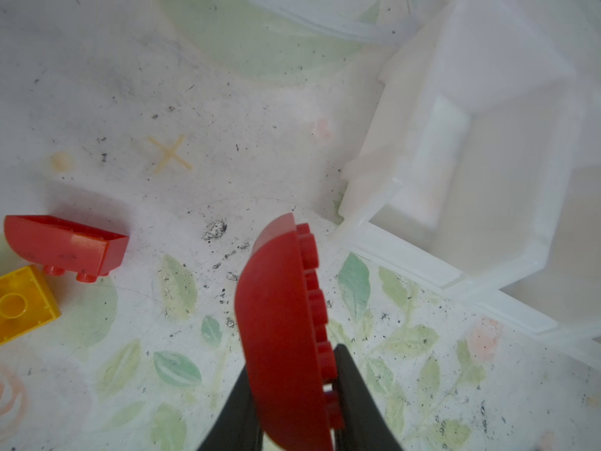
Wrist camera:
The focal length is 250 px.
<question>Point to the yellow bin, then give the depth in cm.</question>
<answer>I don't see the yellow bin anywhere in the frame.</answer>
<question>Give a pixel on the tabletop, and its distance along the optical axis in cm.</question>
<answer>(x=245, y=116), 18.9 centimeters</answer>
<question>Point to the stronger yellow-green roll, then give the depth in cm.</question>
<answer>I can't spot any stronger yellow-green roll.</answer>
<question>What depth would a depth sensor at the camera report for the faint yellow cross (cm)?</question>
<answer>17.6 centimeters</answer>
